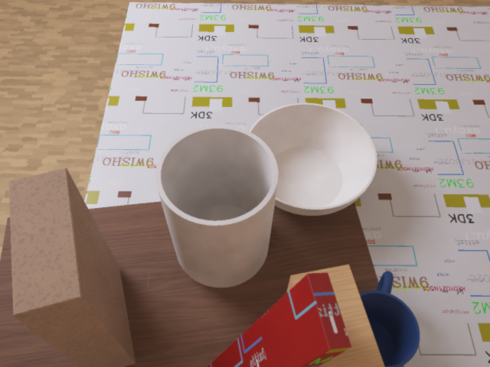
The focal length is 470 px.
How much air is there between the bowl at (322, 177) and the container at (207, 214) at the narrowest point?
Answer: Roughly 0.2 in
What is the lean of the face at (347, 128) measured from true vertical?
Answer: Roughly 17°
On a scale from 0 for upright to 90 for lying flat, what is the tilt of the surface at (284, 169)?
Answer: Roughly 90°
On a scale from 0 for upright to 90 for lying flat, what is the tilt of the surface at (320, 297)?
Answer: Roughly 69°
